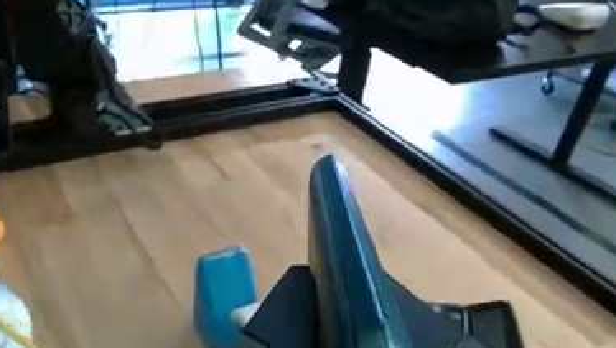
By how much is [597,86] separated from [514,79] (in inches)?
46.25

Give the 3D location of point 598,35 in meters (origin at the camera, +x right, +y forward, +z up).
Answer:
(0.818, 1.533, 0.388)

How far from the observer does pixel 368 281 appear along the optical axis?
79 mm

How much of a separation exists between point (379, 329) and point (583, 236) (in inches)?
91.26

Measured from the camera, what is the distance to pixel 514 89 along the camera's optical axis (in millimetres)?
3361

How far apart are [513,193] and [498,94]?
112.5cm

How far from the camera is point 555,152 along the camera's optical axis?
8.336 feet

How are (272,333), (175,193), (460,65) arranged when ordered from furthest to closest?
(460,65)
(175,193)
(272,333)

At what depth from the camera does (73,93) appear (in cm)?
59.3

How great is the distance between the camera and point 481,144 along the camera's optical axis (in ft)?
8.724

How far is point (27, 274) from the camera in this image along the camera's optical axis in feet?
1.504

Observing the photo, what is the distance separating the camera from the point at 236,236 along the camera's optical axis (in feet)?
1.786

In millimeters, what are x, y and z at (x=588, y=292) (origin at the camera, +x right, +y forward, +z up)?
(285, 540, -121)

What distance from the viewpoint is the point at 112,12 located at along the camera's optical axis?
3.399 m

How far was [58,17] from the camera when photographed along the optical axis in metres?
0.521

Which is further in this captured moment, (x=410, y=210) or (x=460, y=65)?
(x=460, y=65)

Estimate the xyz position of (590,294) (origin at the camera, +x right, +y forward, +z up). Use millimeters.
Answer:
(285, 538, -122)

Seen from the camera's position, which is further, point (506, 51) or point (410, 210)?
point (506, 51)

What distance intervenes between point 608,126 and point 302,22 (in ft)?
6.399

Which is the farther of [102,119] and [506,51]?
[506,51]

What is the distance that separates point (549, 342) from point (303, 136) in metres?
0.404

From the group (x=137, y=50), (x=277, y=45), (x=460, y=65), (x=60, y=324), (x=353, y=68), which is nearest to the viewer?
(x=60, y=324)

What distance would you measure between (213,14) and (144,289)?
343.5 centimetres
